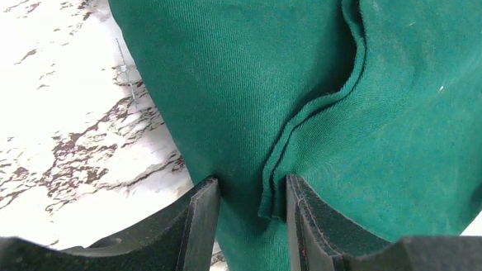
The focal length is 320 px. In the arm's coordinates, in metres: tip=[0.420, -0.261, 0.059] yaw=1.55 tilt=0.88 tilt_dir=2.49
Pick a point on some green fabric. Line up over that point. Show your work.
Green fabric: pixel (345, 64)
Going straight down, the gripper lands at: (251, 182)
Error right in the picture ~ 0.043 m
Error up in the picture ~ 0.054 m
Picture right, in the arm's axes = (cos(yaw), sin(yaw)) = (cos(1.55), sin(1.55)) = (0.021, 1.000)
Picture up, in the arm's axes = (-sin(yaw), cos(yaw)) = (-1.000, 0.021)
Move = error right * picture right + error up * picture up = 0.043 * (0.021, 1.000) + 0.054 * (-1.000, 0.021) = (-0.053, 0.044) m
Goal = tip + move = (0.420, -0.261) + (-0.053, 0.044) = (0.367, -0.217) m
Length of the move = sqrt((-0.053)**2 + 0.044**2) = 0.069 m
Already lined up (within 0.02 m)? 0.069 >= 0.02, so no
